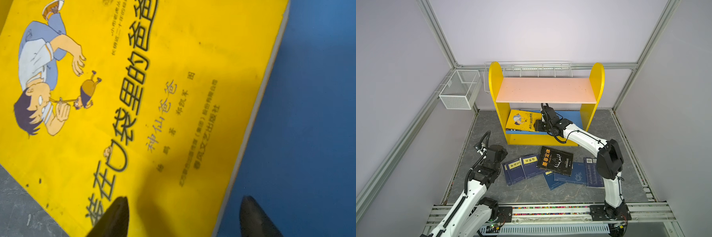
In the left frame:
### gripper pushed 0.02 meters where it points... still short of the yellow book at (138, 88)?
Yes.

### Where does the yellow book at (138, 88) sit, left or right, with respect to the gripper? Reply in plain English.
Relative to my fingers, the yellow book at (138, 88) is on my left.

